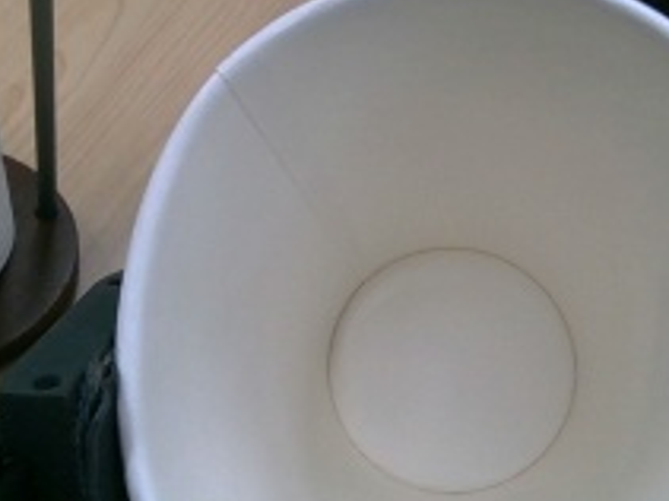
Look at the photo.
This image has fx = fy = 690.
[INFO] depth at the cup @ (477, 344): 4.4 inches
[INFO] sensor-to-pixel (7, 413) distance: 2.6 inches
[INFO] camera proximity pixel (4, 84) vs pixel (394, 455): pixel (394, 455)
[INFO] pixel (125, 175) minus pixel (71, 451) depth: 9.4 inches
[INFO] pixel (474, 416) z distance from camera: 4.3 inches
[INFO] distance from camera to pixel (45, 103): 9.0 inches
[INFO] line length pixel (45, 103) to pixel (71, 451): 7.4 inches
